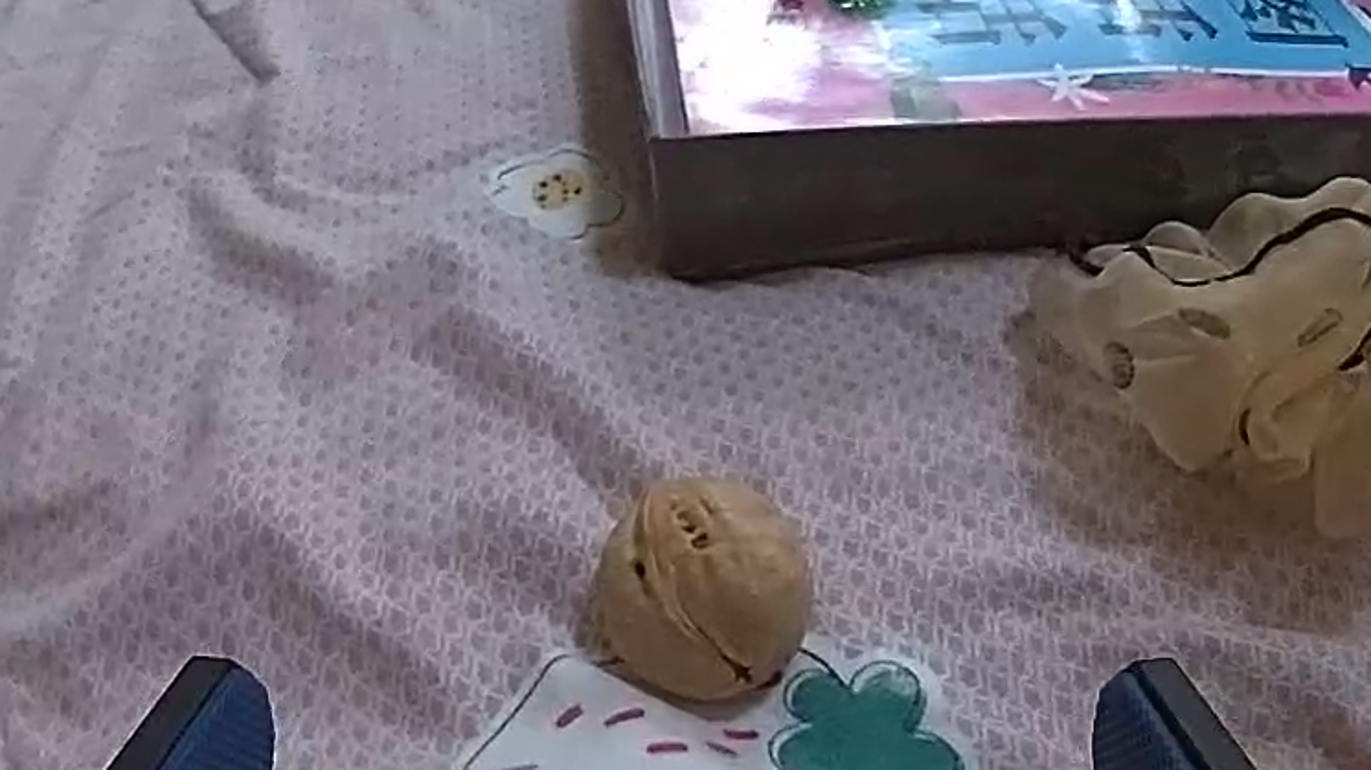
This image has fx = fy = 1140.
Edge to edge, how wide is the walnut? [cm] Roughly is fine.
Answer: 3 cm
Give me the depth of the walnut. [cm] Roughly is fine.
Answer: 16 cm
